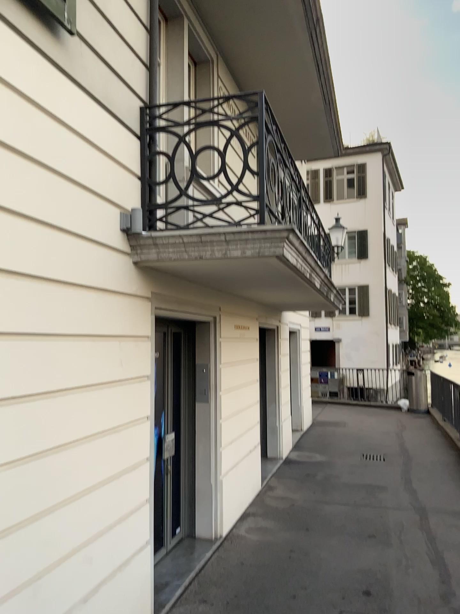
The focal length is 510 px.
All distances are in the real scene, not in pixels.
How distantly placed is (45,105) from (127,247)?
102cm

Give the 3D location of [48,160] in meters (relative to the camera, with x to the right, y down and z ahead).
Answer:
(-0.89, -0.70, 2.48)

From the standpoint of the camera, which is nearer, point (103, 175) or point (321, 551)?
point (103, 175)

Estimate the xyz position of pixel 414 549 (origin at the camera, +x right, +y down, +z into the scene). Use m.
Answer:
(1.71, 2.27, 4.76)

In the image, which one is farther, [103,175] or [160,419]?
[160,419]

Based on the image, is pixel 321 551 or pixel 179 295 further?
pixel 321 551

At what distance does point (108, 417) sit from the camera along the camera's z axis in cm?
300

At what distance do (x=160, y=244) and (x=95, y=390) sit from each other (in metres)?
0.98

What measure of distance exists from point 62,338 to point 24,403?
0.40 metres

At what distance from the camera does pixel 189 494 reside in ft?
16.0

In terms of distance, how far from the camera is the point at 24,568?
7.35 feet

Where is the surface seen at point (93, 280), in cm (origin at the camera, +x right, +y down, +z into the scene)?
(-77, -14, 287)

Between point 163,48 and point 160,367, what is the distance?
2898 mm

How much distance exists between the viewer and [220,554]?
455 centimetres

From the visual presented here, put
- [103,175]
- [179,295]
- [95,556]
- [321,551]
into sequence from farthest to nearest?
1. [321,551]
2. [179,295]
3. [103,175]
4. [95,556]

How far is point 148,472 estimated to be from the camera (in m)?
3.39

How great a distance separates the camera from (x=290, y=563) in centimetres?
438

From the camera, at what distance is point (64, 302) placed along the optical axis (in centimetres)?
260

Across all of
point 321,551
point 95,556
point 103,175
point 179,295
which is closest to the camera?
point 95,556

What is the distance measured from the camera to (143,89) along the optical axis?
354 centimetres

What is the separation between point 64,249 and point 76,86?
0.91 meters

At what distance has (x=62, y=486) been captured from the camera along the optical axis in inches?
100

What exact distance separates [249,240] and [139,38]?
65.1 inches
